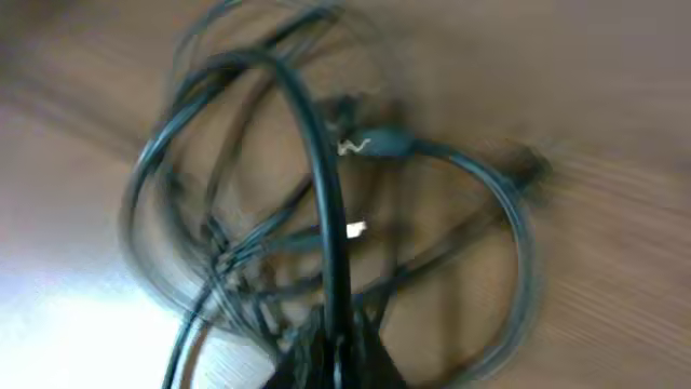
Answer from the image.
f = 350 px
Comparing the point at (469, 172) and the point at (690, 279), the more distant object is the point at (469, 172).
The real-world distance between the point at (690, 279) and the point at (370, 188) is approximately five inches.
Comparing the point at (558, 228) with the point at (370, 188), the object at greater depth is the point at (370, 188).
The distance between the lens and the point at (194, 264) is eight inches.
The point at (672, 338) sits five inches from the camera.
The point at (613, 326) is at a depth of five inches.
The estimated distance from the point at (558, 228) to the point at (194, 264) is eight inches.
